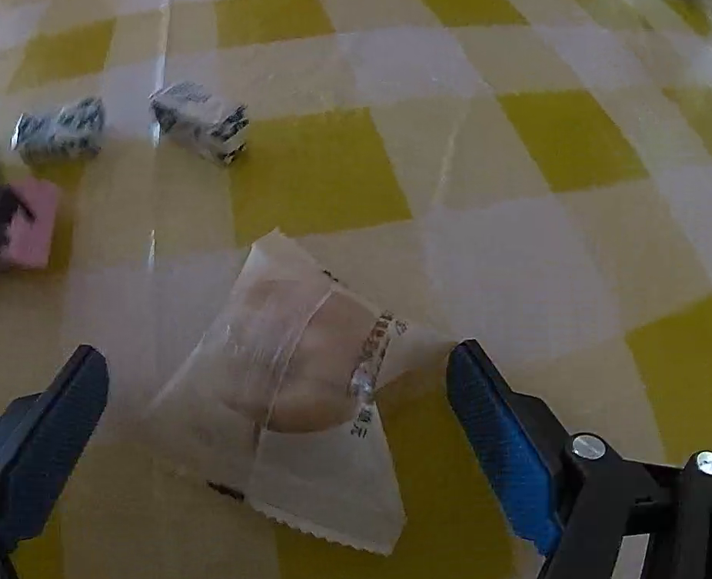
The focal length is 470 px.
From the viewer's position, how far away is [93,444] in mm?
108

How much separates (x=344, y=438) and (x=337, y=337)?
0.078 ft

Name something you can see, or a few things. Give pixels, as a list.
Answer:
- clear-wrapped bun (299, 374)

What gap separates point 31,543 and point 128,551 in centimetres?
2.9

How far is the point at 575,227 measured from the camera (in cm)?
15.4

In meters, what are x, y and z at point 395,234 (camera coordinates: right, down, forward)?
(0.012, -0.017, 0.147)

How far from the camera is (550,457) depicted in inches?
3.03

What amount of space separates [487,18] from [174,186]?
186 millimetres

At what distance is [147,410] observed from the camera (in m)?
0.115

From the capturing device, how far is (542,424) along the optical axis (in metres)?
0.087

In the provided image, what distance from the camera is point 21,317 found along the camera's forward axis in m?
0.121

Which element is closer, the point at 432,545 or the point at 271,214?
the point at 432,545

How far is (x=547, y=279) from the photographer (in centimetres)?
14.3

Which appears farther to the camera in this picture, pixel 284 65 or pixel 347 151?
pixel 284 65

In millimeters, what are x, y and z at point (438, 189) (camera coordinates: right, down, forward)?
(29, -33, 157)

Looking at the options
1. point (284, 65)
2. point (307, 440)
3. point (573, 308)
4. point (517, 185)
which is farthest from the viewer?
point (284, 65)

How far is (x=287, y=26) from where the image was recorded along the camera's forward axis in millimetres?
201

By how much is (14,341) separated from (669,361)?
20.9 centimetres
